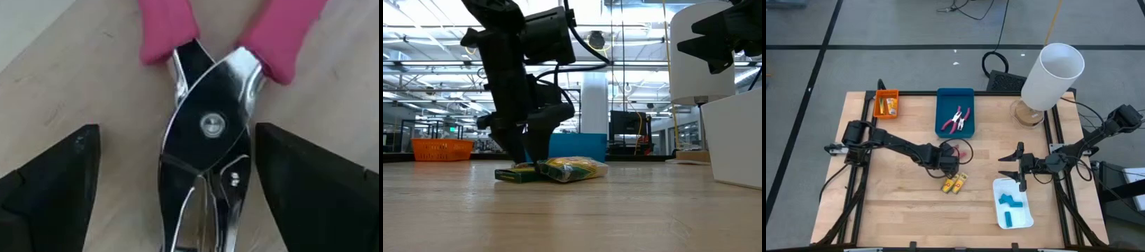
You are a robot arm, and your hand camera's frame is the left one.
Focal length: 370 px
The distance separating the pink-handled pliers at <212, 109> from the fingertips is 0.6 inches.
